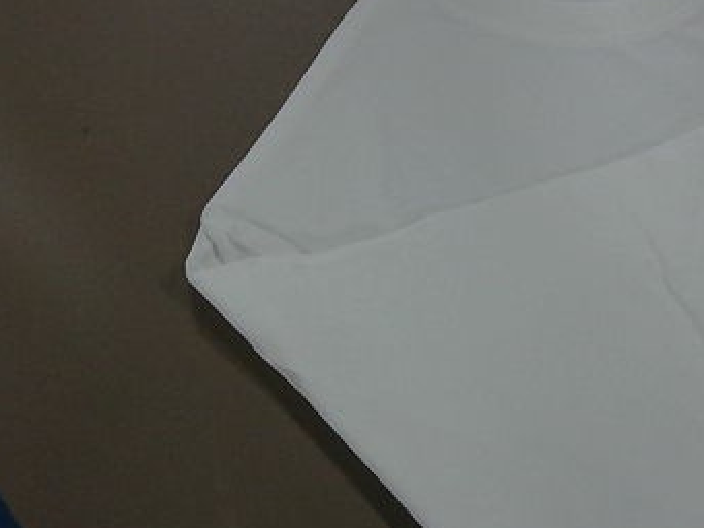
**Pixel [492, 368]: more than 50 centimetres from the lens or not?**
no

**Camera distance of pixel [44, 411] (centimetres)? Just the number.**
40.3

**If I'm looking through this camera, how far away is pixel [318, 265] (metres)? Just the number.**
0.412

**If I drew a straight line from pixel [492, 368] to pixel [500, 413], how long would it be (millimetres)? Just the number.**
19

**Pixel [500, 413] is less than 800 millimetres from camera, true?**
yes

